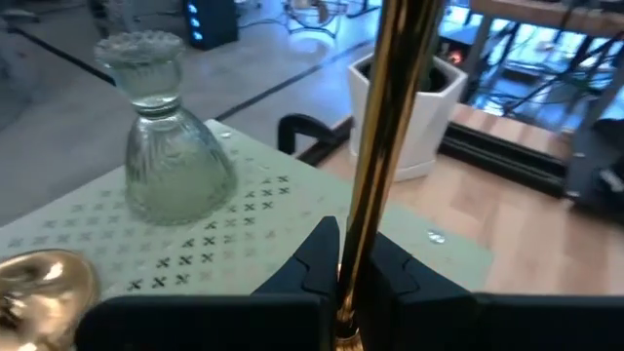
At what distance from the camera does the gold candle stick holder at pixel <384, 146> appear?
It's about 6 cm away.
What's the straight distance from the surface at <487, 85> over to the surface at <374, 207>?
About 280 cm.
Which is nearest the camera out of the surface at <476, 66> and the surface at <51, 75>?
The surface at <476, 66> is closest.
If you stretched a string from the surface at <17, 299> straight to the gold candle stick holder at pixel <384, 146>, how long would it be?
17 cm or so.
